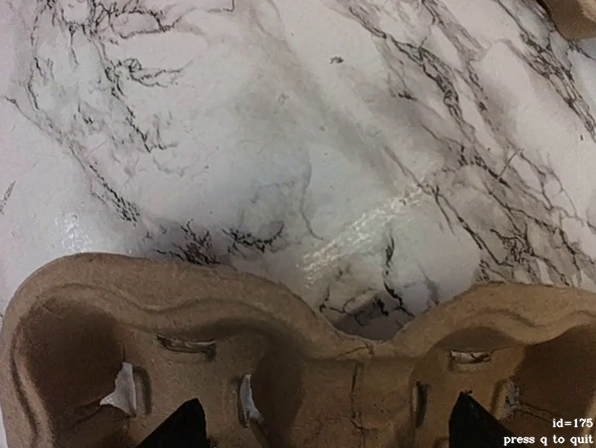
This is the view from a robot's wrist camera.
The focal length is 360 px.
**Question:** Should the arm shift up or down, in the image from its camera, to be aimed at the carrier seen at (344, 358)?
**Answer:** up

